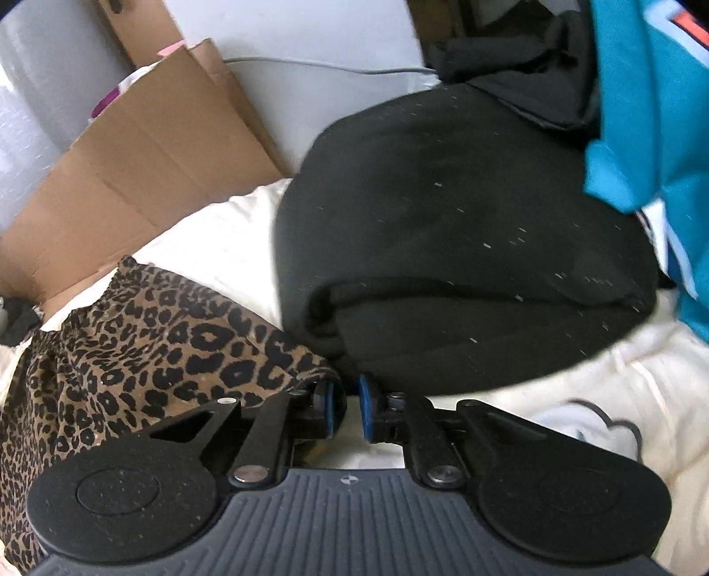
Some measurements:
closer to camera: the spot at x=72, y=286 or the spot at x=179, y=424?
The spot at x=179, y=424, by the look of it.
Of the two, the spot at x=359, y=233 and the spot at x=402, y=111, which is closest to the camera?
The closer one is the spot at x=359, y=233.
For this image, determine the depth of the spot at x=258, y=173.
The camera is 0.383 m from the spot at x=258, y=173.
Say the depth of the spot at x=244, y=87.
Maybe 0.306 m.
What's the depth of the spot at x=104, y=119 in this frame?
Maybe 0.278 m.
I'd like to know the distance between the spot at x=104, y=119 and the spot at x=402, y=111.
They're about 0.363 m apart.
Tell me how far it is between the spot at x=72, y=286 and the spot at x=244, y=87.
Somewhere around 0.600 m.
